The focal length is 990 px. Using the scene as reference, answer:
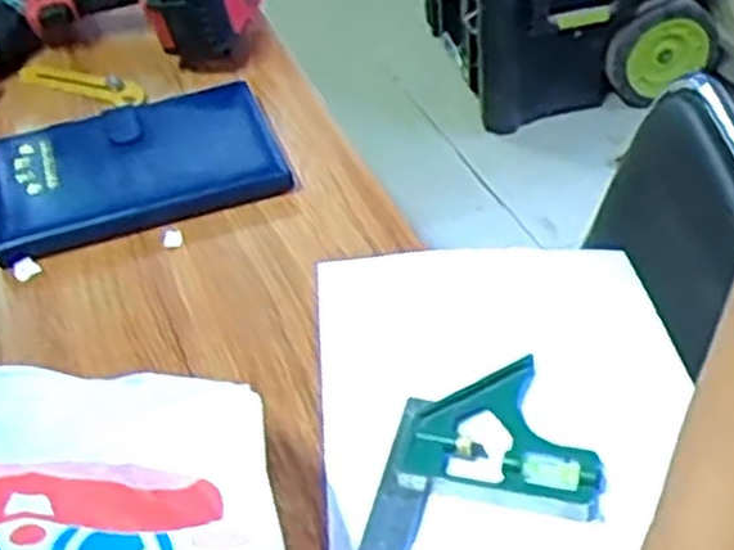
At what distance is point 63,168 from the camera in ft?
2.361

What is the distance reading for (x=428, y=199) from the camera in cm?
169.6

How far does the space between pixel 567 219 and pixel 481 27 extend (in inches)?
15.07

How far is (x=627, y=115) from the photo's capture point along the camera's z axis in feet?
6.288

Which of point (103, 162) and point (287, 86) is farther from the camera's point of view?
point (287, 86)

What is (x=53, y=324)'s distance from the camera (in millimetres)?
633

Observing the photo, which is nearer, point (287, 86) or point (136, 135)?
point (136, 135)

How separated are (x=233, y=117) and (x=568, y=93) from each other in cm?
125.7

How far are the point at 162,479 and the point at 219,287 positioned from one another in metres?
0.221

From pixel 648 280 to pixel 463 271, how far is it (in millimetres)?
132

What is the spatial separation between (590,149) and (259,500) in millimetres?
1545

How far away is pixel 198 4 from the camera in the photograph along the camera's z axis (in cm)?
78.4

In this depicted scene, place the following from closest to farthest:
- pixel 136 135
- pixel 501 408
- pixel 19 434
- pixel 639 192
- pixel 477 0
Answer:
1. pixel 19 434
2. pixel 501 408
3. pixel 639 192
4. pixel 136 135
5. pixel 477 0

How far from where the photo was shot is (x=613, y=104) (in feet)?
6.287

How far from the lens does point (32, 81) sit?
84.4cm

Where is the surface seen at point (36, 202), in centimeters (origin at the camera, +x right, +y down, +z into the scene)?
(-23.2, -5.1, 70.4)

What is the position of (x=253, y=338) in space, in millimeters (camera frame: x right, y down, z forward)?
(-69, 39, 606)

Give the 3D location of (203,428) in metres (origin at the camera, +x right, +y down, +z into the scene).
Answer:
(-0.076, 0.071, 0.463)

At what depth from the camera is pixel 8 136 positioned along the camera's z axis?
2.525 ft

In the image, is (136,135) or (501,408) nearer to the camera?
(501,408)

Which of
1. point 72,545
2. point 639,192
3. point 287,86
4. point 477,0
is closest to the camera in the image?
point 72,545

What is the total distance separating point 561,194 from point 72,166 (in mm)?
1200

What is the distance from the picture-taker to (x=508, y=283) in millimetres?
676
